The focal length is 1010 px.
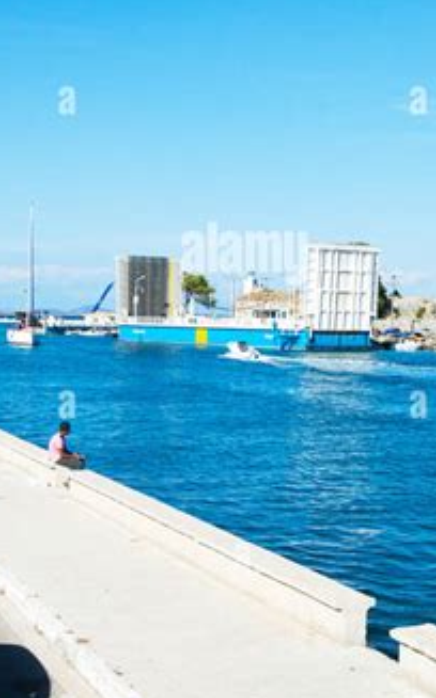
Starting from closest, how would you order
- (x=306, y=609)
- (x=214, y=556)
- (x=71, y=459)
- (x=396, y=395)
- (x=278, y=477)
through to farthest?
(x=306, y=609), (x=214, y=556), (x=71, y=459), (x=278, y=477), (x=396, y=395)

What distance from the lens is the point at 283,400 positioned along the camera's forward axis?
5852cm

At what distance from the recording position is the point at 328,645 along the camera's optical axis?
9.29 m

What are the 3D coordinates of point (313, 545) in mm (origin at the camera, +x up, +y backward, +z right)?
(-3855, -19922, 1866)

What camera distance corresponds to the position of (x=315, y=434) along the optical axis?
40.8 m

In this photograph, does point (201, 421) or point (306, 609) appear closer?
point (306, 609)

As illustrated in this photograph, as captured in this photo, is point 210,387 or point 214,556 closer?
point 214,556

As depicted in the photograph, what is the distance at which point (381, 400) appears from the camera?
196 feet

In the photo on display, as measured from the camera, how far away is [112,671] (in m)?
8.48

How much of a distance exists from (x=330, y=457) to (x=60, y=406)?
21313 millimetres

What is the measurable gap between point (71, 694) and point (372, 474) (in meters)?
22.3

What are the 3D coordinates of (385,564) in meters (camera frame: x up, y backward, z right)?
(-3.90, -18.36, 3.03)

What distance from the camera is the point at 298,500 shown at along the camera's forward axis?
25312mm

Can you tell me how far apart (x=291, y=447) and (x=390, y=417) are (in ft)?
46.7

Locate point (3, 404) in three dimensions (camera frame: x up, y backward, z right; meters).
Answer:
(-2.87, -52.20, -10.94)

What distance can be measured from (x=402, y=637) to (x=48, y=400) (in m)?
48.4

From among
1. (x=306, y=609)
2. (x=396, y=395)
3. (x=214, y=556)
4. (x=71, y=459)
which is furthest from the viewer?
(x=396, y=395)

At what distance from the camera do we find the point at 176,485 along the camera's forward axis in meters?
27.1

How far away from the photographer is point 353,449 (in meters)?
36.0

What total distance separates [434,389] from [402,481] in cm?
4129

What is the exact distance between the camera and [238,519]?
74.1 feet

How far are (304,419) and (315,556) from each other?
1108 inches

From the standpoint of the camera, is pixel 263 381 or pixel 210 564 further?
pixel 263 381
